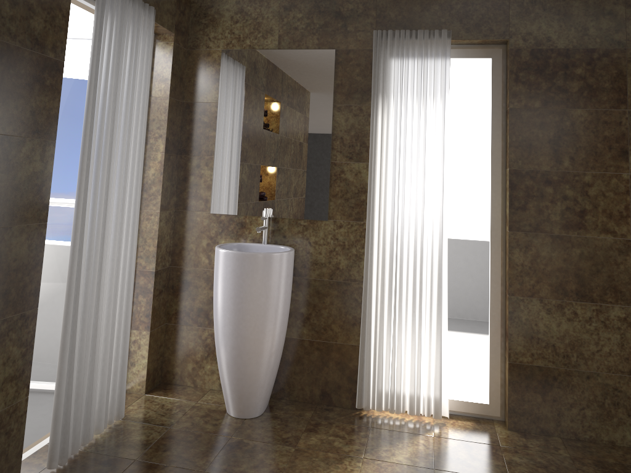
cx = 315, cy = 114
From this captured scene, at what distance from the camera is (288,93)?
341 centimetres

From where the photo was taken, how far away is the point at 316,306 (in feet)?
10.5

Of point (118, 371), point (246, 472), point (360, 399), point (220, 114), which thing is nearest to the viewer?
point (246, 472)

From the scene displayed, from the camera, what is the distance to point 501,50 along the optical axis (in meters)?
3.28

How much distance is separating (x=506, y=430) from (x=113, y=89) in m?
2.79

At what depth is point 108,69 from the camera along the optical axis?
264cm

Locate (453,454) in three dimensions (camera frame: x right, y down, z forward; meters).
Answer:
(0.68, 1.68, 2.62)

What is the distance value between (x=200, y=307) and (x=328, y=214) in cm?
101

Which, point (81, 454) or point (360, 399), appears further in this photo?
point (360, 399)

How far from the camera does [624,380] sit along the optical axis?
2832mm

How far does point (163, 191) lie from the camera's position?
332 centimetres

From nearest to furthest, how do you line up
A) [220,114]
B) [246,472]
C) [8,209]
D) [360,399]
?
[8,209] → [246,472] → [360,399] → [220,114]

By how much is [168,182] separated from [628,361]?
280 centimetres

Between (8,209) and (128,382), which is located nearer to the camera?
(8,209)

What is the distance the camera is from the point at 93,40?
2.54 meters

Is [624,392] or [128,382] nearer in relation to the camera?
[624,392]

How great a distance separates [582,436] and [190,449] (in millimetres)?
2045

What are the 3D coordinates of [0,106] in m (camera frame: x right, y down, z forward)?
(-1.21, -0.03, 2.05)

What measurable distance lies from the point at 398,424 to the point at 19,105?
2517mm

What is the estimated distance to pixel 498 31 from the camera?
10.5 feet

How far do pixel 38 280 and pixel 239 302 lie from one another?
102 centimetres

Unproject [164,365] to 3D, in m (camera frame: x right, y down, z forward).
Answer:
(-0.95, 1.59, 3.36)

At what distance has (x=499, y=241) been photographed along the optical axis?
3143 mm
